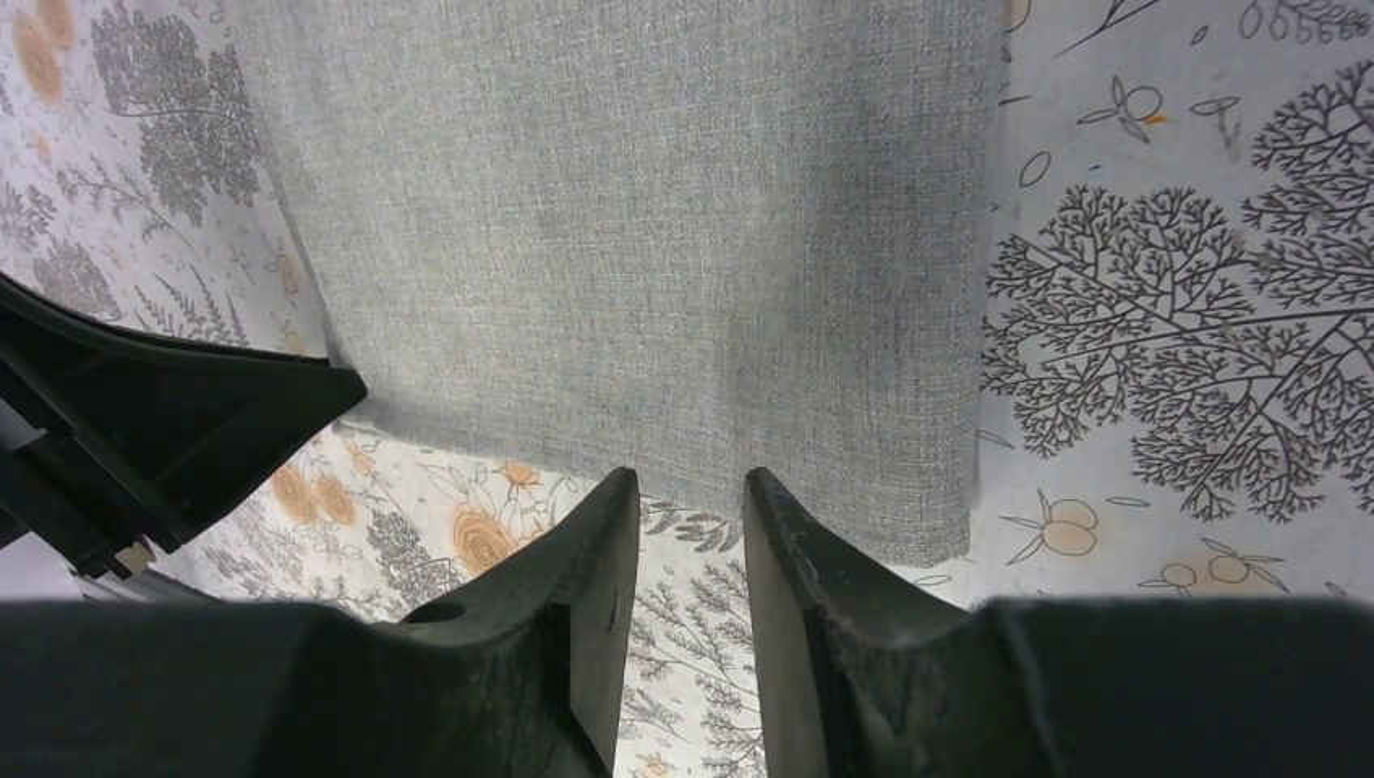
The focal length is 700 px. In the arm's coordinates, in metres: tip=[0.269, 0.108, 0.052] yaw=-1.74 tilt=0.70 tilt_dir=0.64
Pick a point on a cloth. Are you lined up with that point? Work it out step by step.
Cloth: at (637, 201)
Going straight down, the gripper lands at: (783, 404)
Offset right in the image ≈ -0.044 m
Offset up in the image ≈ 0.049 m
Image right, in the arm's axes = (cos(yaw), sin(yaw)) = (cos(-1.74), sin(-1.74)) = (-0.168, -0.986)
Image up, in the arm's axes = (-sin(yaw), cos(yaw)) = (0.986, -0.168)
Move = offset right * image right + offset up * image up = -0.044 * (-0.168, -0.986) + 0.049 * (0.986, -0.168) = (0.056, 0.035) m
Goal = tip + move = (0.269, 0.108) + (0.056, 0.035) = (0.325, 0.143) m
Length of the move = sqrt(0.056^2 + 0.035^2) = 0.066 m
Lined up (within 0.02 m)? 0.066 >= 0.02, so no
